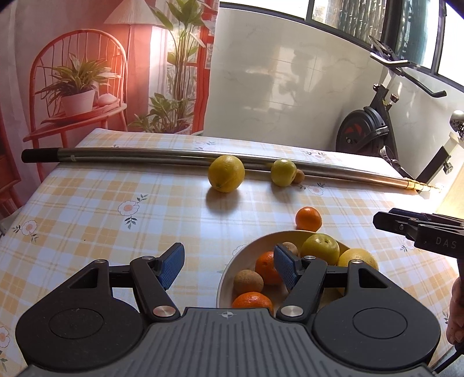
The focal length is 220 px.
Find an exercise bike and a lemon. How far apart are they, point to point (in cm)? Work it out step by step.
Exercise bike: at (366, 130), depth ~ 110.1 cm
Lemon: at (226, 172), depth ~ 31.3 cm
Gap across the image ~ 93.5 cm
Depth gap = 110.1 - 31.3 = 78.8 cm
Straight-line distance = sqrt(gap across the image**2 + depth gap**2) = sqrt(93.5**2 + 78.8**2) = 122.3 cm
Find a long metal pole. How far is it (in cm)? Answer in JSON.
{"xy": [313, 168], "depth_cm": 40.7}
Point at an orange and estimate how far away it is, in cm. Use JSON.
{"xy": [264, 263], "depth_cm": 20.9}
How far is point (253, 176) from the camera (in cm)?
39.2
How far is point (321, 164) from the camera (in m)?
0.41
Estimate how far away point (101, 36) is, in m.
0.53
